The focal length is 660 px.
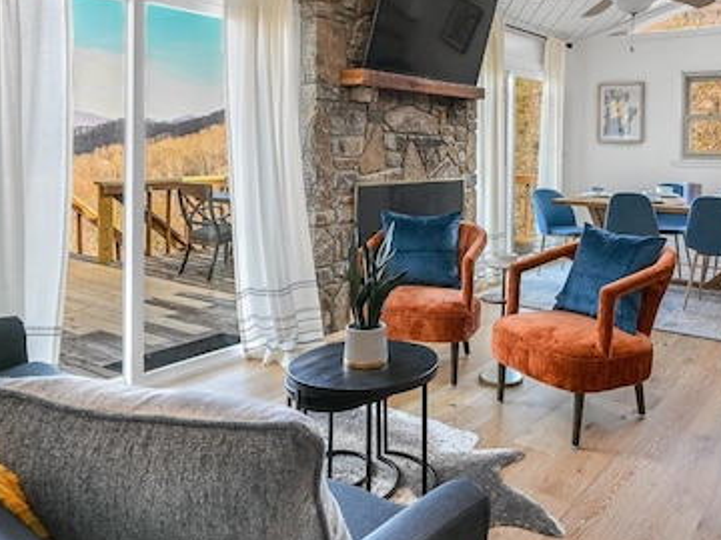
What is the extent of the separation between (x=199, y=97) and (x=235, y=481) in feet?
10.1

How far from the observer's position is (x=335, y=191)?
4126 millimetres

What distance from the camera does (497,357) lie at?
298cm

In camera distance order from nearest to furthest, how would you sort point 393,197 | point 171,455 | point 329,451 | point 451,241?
point 171,455, point 329,451, point 451,241, point 393,197

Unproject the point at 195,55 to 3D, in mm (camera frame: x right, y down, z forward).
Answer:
(-863, -1153, 3576)

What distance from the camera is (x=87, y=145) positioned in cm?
324

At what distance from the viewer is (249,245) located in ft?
12.2

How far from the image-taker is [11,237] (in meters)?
2.84

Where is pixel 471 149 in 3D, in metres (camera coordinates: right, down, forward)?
(0.95, -1.04, 5.48)

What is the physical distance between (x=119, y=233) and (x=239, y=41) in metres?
1.15

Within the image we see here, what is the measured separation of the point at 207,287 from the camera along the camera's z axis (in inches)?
152

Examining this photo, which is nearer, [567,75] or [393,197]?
[393,197]

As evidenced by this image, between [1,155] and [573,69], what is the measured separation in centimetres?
579

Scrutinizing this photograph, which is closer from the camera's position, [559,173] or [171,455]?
[171,455]

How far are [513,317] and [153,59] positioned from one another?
2191 millimetres

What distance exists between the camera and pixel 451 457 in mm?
2580

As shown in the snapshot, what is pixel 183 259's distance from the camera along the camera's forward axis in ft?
12.2

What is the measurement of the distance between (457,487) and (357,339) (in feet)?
3.17

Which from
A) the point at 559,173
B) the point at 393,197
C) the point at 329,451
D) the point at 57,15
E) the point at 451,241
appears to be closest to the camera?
the point at 329,451

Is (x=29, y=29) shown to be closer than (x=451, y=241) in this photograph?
Yes

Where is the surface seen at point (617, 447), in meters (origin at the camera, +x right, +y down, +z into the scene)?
(1.05, 0.72, 2.63)

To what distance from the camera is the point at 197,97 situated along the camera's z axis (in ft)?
11.8

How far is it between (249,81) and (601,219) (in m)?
3.56
